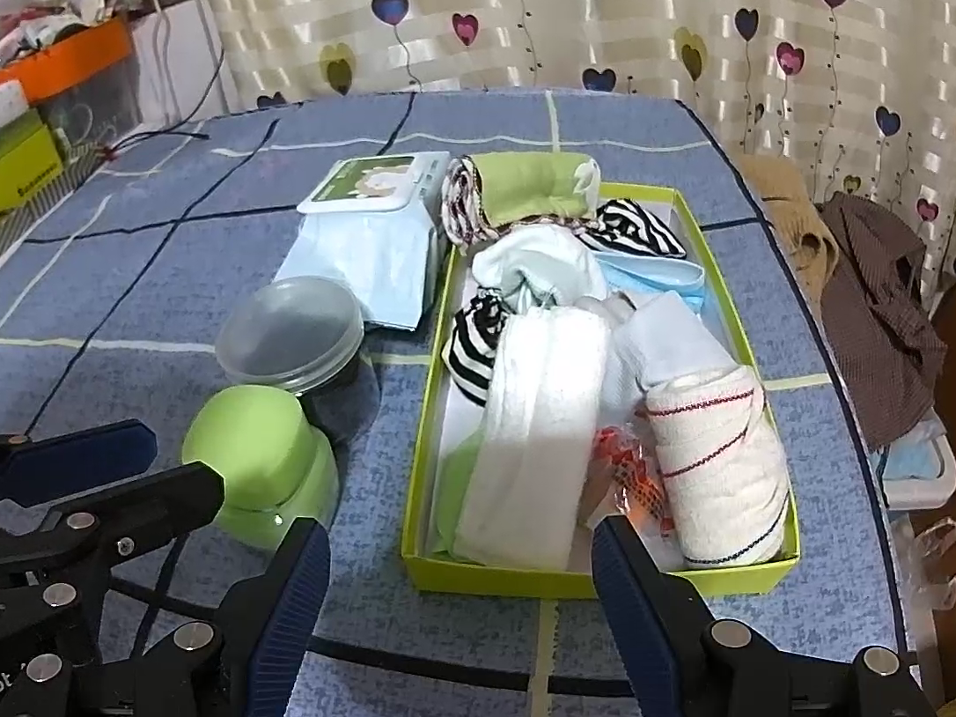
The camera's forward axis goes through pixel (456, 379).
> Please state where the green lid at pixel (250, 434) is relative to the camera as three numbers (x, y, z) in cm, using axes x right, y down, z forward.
(-7.8, 1.8, 19.5)
